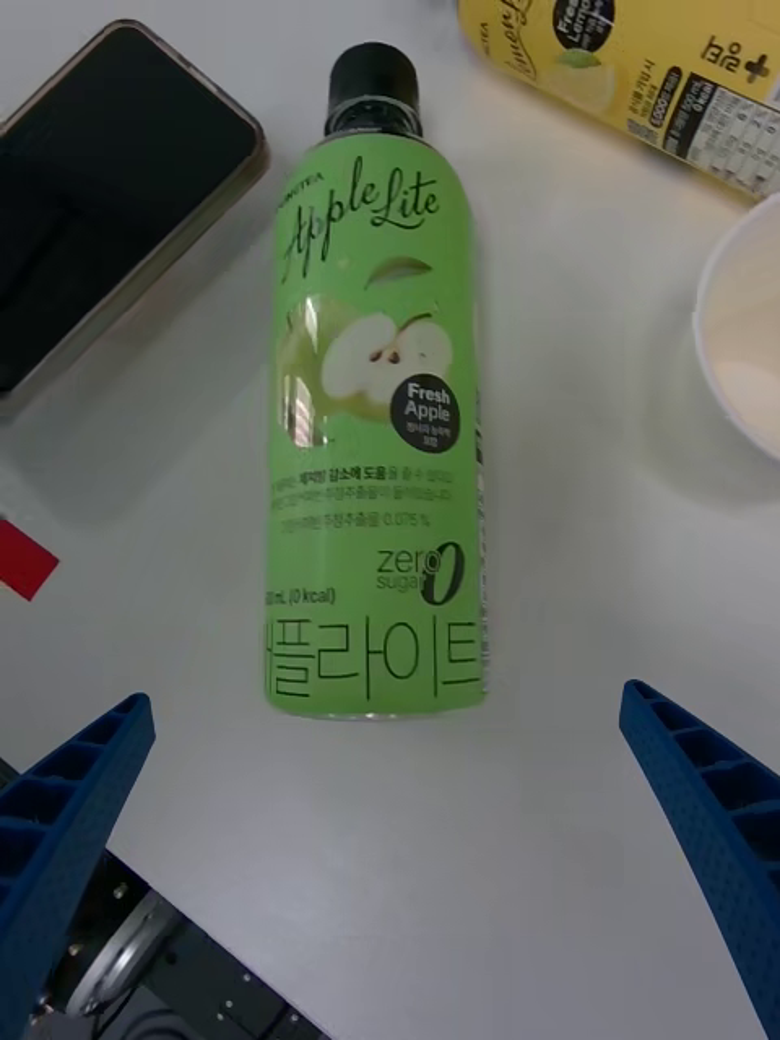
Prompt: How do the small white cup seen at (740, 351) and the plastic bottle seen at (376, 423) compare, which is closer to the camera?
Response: The plastic bottle.

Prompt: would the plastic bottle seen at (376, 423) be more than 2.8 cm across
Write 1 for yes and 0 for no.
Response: 1

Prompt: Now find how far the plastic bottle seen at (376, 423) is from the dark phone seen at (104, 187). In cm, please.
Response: 13.8 cm.

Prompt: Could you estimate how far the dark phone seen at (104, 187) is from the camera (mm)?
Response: 214 mm.

